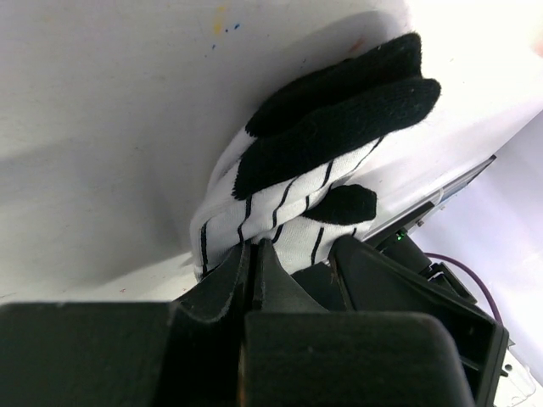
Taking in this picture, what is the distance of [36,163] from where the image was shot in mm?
62

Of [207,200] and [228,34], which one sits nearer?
[228,34]

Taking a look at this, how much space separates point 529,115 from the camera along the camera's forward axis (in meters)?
0.435

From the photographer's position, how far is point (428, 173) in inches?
12.69

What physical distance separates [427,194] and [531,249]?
0.305 metres

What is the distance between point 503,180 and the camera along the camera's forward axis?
576mm

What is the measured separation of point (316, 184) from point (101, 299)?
9.1 centimetres

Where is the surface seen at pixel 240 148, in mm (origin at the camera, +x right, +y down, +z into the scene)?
(-8, -16, 95)

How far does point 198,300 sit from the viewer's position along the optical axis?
7.8 cm

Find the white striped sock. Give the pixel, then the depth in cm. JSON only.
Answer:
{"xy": [279, 208], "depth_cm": 12.4}

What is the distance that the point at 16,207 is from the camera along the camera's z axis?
0.222 feet

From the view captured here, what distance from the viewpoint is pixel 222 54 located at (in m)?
0.068

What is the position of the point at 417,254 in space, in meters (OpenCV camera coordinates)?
(0.190, 0.064, 0.429)

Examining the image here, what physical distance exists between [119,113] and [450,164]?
1.220 feet

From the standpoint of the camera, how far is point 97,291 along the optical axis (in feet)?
0.380

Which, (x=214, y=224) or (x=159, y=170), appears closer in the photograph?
(x=159, y=170)

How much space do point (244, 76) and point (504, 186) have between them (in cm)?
65.2

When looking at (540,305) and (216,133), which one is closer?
(216,133)
